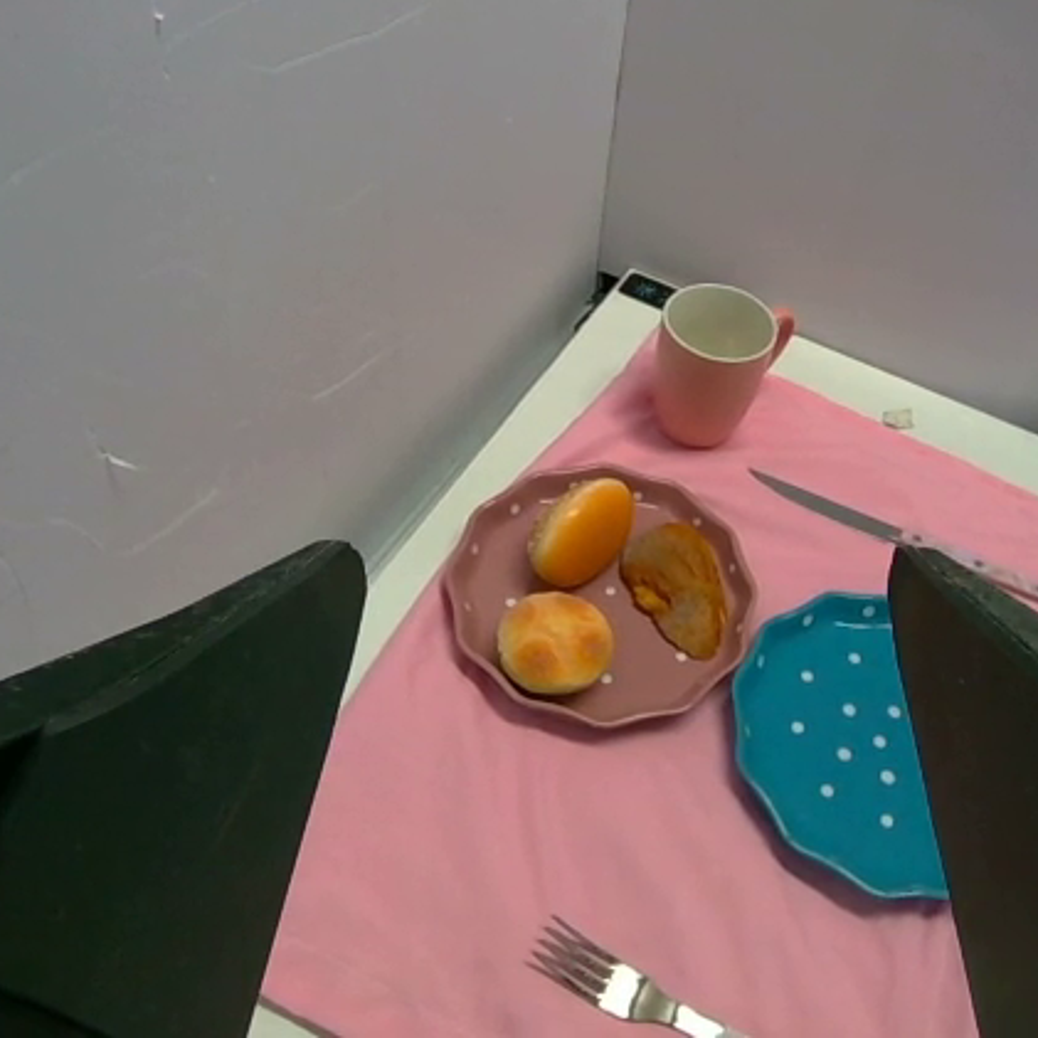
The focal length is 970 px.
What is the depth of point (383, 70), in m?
0.473
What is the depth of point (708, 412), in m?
0.700
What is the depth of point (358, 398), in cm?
57.8
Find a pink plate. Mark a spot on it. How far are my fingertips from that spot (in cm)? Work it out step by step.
Where the fingertips would meet: pixel (622, 564), depth ≈ 14.9 cm
Pink plate: pixel (652, 681), depth ≈ 58.7 cm
Ahead = object depth - fingertip depth = 58.7 - 14.9 = 43.8 cm
Right of the fingertips ≈ 0.2 cm
Down from the fingertips ≈ 12.0 cm
Total distance = sqrt(ahead^2 + right^2 + down^2) = sqrt(43.8^2 + 0.2^2 + 12.0^2) = 45.4 cm
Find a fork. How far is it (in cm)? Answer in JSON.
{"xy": [568, 957], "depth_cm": 48.3}
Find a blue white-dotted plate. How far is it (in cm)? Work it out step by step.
Position in the image: (827, 748)
Edge pixels: (797, 610), (854, 880)
Size in the image = sqrt((854 - 797)^2 + (880 - 610)^2) = 276 px
Real size ≈ 16.6 cm
Depth = focal length * real size / size in the image = 970 * 16.6 / 276 = 58.3 cm
